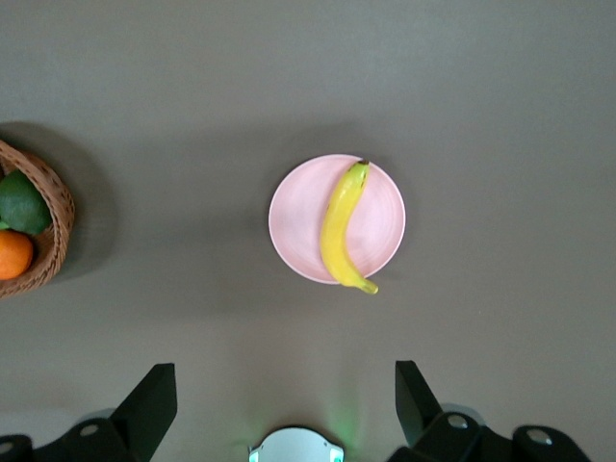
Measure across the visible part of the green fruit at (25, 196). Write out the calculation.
Real size ≈ 7.9 cm
Edge pixels: (25, 175), (25, 232)
Size in pixels = 232 - 175 = 57 px
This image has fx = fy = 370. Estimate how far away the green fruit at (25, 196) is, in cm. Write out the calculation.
Distance = focal length * real size / size in pixels = 370 * 7.9 / 57 = 51.3 cm
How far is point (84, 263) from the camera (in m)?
0.612
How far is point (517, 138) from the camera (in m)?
0.517
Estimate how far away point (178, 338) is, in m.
0.661
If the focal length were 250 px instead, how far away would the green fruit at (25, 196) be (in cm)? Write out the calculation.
Distance = focal length * real size / size in pixels = 250 * 7.9 / 57 = 34.6 cm
